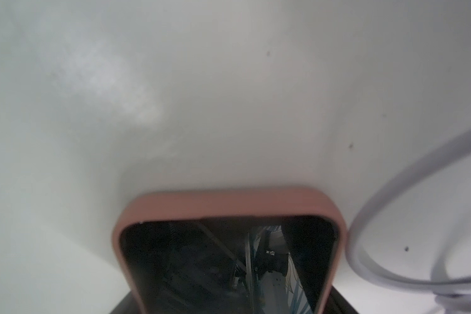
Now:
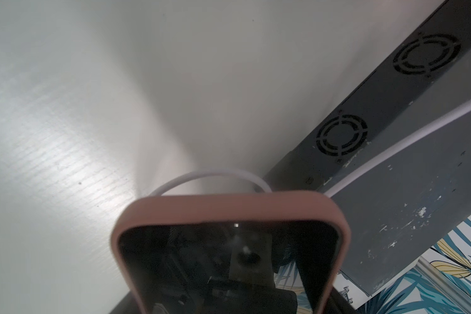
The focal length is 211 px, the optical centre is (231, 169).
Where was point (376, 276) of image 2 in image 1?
out of view
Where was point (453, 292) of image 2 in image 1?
out of view
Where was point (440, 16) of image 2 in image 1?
out of view
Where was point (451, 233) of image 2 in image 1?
out of view
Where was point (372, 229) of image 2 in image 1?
out of view
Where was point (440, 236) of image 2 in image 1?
out of view
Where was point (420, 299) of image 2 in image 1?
out of view
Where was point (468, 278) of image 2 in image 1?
out of view
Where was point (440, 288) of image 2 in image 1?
out of view
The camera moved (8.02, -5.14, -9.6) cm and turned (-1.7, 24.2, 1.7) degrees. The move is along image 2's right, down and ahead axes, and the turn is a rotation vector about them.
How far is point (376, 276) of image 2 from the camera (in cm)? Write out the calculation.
In image 1: out of view, so can't triangulate
Depth by eye ≈ 37.3 cm
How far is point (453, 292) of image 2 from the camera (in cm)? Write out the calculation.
In image 1: out of view, so can't triangulate
Depth by eye ≈ 64.8 cm
